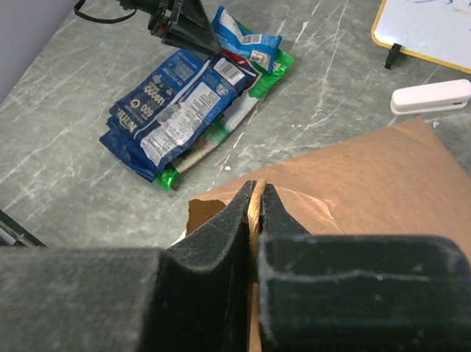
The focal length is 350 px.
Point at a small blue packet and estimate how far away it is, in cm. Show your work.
Pixel: (257, 47)
Edges: (213, 22), (276, 55)
Size in pixels = √((276 − 213)² + (55 − 22)²) = 71 px
True size ≈ 11.3 cm
Distance from the camera = focal length × true size ÷ size in pixels = 350 × 11.3 ÷ 71 = 55.7 cm
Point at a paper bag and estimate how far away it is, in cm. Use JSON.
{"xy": [391, 180], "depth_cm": 44.5}
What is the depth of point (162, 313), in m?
0.036
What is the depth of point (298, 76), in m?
0.572
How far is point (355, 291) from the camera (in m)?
0.037
